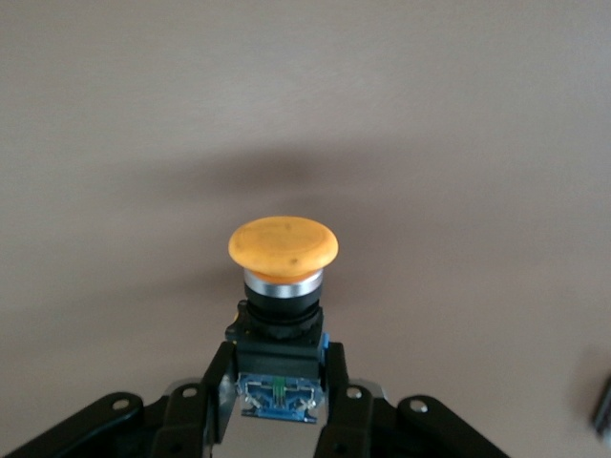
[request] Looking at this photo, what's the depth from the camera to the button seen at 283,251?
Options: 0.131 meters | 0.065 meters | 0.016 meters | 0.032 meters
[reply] 0.131 meters
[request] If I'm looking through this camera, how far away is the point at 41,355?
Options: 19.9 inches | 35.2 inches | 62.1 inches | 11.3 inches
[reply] 11.3 inches
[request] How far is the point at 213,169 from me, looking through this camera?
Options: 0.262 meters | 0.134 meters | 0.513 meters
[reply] 0.262 meters
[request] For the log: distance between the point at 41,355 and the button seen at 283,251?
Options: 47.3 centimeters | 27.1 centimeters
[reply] 27.1 centimeters
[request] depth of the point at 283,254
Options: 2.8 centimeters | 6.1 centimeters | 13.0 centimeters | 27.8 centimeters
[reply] 13.0 centimeters
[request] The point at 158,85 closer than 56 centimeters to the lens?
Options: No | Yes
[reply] Yes
